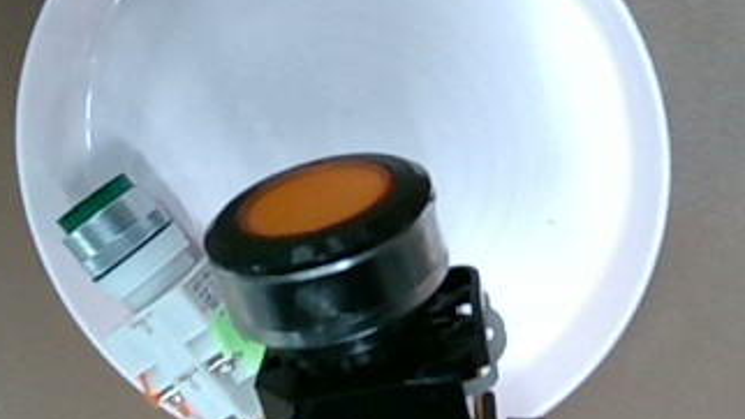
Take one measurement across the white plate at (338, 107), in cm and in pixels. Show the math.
Real size: about 17.9 cm
Opposite edges: (27, 56), (666, 162)
Apparent size = sqrt((666 - 27)^2 + (162 - 56)^2) = 648 px
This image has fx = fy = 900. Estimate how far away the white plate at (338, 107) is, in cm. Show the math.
Depth = focal length * real size / apparent size = 900 * 17.9 / 648 = 24.9 cm
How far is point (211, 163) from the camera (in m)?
0.268
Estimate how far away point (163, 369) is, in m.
0.247
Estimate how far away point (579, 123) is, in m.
0.256
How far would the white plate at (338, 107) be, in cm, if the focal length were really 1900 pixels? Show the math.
Depth = focal length * real size / apparent size = 1900 * 17.9 / 648 = 52.5 cm
